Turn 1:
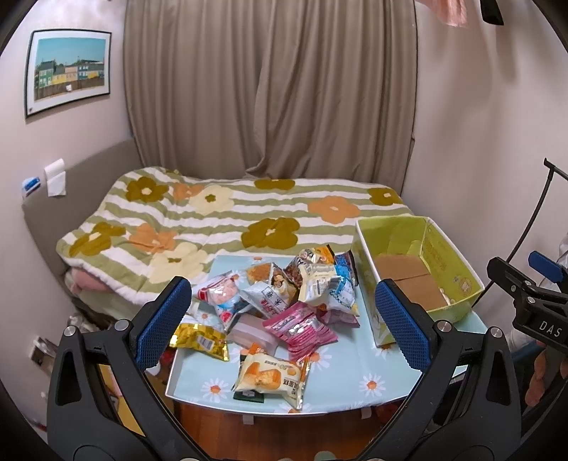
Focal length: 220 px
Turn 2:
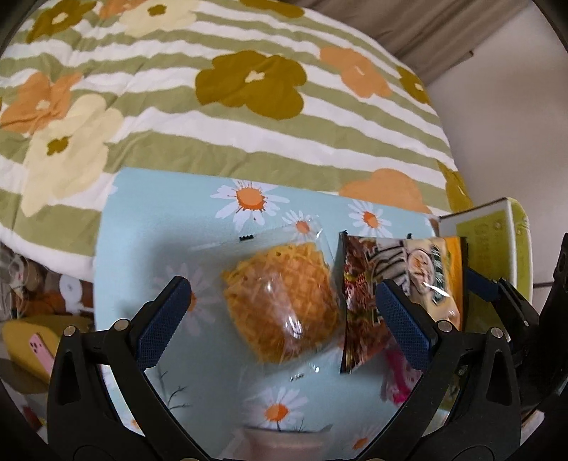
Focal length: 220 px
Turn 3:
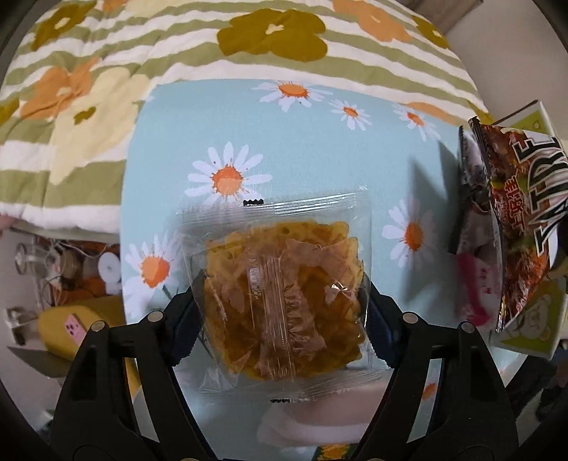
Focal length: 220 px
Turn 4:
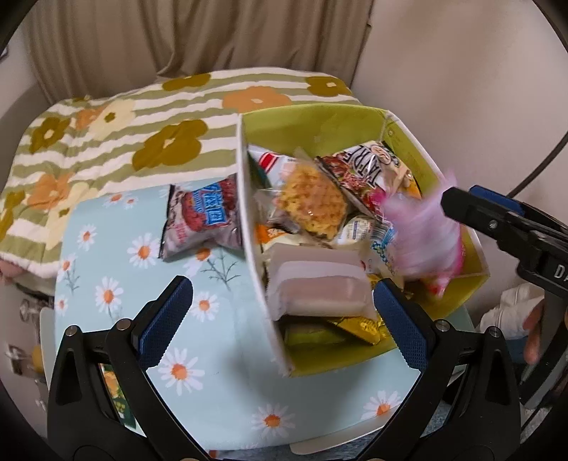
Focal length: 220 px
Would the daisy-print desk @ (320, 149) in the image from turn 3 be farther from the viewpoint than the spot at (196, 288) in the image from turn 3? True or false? true
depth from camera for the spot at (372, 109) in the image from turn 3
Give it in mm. 169
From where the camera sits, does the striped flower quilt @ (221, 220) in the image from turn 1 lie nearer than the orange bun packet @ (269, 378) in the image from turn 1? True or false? false
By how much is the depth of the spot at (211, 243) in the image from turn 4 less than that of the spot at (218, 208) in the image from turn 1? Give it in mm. 898
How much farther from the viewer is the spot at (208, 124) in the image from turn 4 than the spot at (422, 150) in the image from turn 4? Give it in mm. 474
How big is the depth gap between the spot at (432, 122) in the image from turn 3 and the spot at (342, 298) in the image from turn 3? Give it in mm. 102
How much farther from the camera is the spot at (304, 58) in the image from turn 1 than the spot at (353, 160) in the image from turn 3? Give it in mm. 1014
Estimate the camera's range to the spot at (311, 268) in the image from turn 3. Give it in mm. 96
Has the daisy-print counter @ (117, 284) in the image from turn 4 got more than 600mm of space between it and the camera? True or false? false
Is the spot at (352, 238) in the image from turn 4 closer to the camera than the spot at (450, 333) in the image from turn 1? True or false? false
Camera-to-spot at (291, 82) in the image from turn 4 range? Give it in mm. 957
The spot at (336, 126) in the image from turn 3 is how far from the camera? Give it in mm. 155
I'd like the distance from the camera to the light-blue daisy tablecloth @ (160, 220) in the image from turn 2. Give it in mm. 147
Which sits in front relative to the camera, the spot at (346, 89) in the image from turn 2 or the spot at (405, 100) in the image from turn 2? spot at (346, 89) in the image from turn 2
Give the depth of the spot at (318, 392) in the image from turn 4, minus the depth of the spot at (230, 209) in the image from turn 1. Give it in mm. -993
